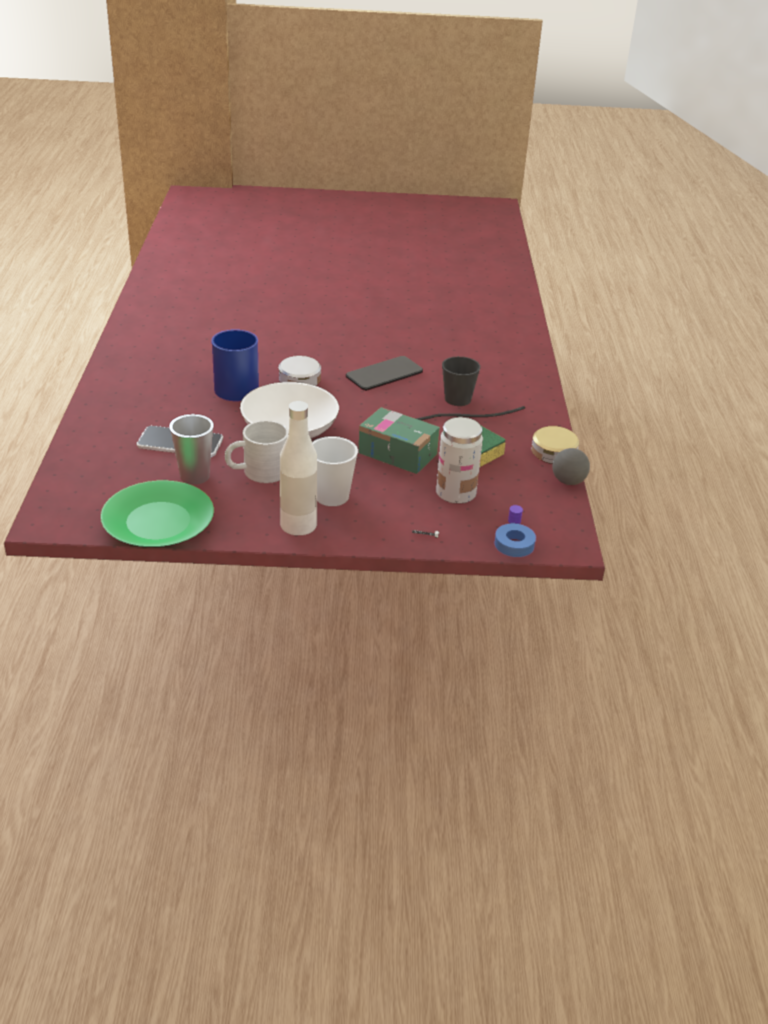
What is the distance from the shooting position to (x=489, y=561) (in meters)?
1.810

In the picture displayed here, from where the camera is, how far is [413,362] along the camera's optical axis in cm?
232.4

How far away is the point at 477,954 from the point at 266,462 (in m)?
0.923

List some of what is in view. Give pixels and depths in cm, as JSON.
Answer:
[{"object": "box", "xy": [398, 440], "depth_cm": 198.5}, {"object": "mug", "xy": [235, 364], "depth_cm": 213.2}]

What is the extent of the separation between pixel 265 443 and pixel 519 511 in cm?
45.1

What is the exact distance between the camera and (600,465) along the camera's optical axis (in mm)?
3161

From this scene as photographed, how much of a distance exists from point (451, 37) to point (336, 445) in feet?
4.951

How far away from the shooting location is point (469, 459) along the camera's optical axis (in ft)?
6.159

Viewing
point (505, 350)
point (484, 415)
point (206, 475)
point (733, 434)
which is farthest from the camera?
point (733, 434)

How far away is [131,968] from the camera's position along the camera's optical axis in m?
1.859

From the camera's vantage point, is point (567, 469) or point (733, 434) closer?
point (567, 469)

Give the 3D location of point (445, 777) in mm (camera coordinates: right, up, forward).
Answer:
(123, -531, 2219)

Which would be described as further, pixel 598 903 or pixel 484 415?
pixel 484 415

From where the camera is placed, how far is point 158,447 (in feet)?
6.635

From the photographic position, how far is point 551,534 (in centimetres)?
187.7

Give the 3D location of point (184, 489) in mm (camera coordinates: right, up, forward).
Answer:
(-342, 39, 1904)

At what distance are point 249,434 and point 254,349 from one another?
0.245 metres

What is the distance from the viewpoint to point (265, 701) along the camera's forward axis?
2.364 meters
